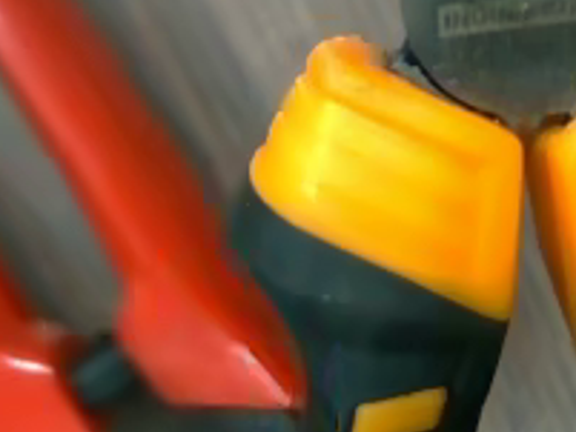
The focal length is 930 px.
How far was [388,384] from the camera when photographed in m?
0.067

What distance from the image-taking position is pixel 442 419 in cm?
6.8

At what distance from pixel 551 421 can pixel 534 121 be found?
0.086 meters

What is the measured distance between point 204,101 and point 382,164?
7.7cm

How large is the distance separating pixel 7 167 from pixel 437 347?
9.9cm

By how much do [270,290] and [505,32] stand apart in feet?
0.087

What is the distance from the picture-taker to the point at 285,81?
14.0 centimetres

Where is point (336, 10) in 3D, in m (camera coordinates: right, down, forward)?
(0.007, -0.029, 0.137)

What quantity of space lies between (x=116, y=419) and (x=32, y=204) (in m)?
0.037

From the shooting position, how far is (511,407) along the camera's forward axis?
144 mm

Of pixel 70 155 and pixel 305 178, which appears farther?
pixel 70 155

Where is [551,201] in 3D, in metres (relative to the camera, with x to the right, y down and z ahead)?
(0.020, -0.001, 0.069)

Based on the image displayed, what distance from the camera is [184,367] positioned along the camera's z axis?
12.7 centimetres

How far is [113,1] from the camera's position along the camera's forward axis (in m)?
0.141

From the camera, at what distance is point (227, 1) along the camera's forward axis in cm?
13.9

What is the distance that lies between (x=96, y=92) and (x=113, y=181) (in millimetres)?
12

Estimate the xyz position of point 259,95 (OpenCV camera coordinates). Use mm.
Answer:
(-4, -17, 140)

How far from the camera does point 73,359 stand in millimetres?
135

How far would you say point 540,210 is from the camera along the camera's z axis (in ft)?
0.235
